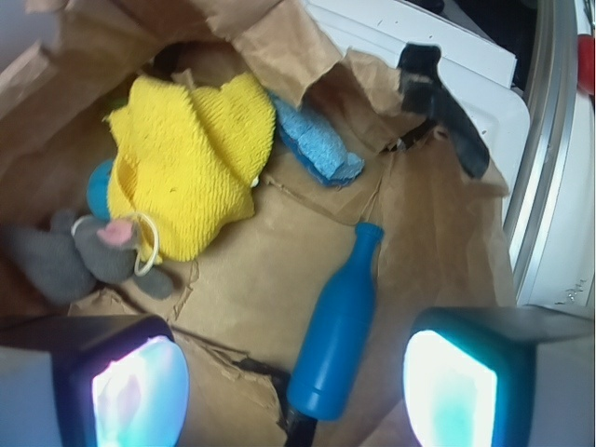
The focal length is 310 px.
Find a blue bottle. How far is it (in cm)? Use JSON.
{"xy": [337, 331], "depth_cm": 16.4}
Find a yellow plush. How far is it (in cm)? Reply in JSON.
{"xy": [186, 158], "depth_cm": 14.0}
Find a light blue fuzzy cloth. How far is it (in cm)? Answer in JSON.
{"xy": [317, 144], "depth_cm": 16.9}
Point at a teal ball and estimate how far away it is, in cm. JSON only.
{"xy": [100, 186], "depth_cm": 15.5}
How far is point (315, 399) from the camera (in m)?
0.154
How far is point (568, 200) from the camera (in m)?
0.231
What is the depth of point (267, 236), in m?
0.192
